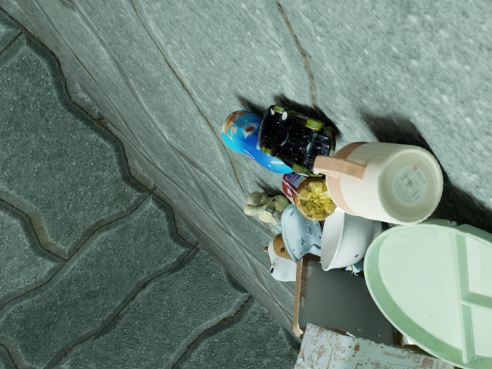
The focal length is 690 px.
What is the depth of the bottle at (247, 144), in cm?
100.2
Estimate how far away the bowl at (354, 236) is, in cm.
95.8
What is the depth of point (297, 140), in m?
0.869
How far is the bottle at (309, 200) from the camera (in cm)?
100.1
